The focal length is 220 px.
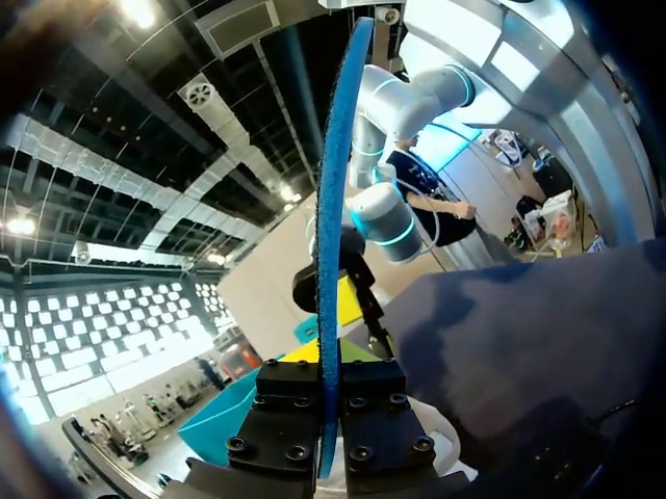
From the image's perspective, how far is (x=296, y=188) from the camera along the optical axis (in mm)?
7229

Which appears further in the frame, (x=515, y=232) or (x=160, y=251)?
(x=160, y=251)

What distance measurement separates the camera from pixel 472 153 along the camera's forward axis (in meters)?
2.099

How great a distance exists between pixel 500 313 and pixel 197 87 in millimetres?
4671

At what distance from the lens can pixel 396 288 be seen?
2117mm

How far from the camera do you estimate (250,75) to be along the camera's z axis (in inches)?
123.99

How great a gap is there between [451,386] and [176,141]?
537.1cm

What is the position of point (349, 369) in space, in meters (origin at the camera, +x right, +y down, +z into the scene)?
(0.007, 0.045, 0.078)

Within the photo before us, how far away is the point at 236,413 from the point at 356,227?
0.446 m

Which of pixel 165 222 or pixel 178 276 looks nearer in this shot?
pixel 165 222

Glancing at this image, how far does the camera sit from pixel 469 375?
9.25 inches

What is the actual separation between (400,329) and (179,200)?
5691mm

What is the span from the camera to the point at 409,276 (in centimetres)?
209.9

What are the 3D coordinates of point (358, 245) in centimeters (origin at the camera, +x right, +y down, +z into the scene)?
(4.3, -1.4, 34.8)

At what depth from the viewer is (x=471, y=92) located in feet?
1.154

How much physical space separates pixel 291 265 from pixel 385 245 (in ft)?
6.541

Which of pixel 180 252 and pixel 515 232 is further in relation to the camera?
pixel 180 252

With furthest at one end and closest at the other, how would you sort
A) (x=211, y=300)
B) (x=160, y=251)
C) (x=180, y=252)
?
1. (x=211, y=300)
2. (x=180, y=252)
3. (x=160, y=251)

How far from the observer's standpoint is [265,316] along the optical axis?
2.416 m

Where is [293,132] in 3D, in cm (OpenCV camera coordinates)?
(-103.7, -339.4, 538.7)

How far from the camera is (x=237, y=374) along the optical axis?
138.55 inches

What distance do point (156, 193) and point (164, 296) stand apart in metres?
3.925

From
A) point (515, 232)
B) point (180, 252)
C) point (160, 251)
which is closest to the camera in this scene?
point (515, 232)
